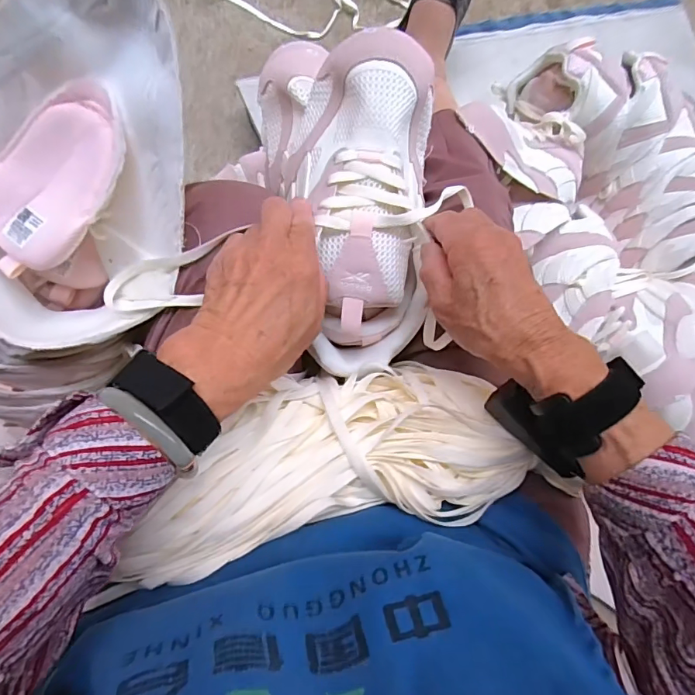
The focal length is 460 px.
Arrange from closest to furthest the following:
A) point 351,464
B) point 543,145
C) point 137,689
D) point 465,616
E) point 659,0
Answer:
1. point 137,689
2. point 465,616
3. point 351,464
4. point 543,145
5. point 659,0

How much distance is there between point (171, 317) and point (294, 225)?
112 mm

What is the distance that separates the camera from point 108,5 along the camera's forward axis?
0.921 ft

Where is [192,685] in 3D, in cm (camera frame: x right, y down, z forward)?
(-6.3, 13.6, 18.7)

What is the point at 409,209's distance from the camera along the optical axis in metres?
0.327

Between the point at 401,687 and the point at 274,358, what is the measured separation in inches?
6.71

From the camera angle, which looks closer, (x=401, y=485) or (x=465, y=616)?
(x=465, y=616)

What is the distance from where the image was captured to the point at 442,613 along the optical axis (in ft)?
0.719

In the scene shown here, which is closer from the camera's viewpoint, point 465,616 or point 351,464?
point 465,616

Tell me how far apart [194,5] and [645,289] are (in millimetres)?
786

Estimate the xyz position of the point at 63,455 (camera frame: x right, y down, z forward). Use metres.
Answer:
(-0.132, 0.050, 0.215)

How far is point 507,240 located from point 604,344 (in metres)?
0.344

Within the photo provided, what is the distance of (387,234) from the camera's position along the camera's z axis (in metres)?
0.332

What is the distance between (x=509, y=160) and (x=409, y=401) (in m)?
0.342

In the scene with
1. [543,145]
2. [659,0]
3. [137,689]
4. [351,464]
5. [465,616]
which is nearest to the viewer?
[137,689]

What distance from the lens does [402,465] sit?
32.1 cm

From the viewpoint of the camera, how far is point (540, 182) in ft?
1.800

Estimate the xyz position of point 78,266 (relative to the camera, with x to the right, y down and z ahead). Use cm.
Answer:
(-22.3, -6.7, 38.4)

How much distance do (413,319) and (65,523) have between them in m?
0.266

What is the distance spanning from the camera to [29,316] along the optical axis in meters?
0.332

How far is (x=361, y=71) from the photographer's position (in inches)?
12.64

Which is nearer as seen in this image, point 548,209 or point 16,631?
point 16,631

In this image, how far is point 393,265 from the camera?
1.101ft
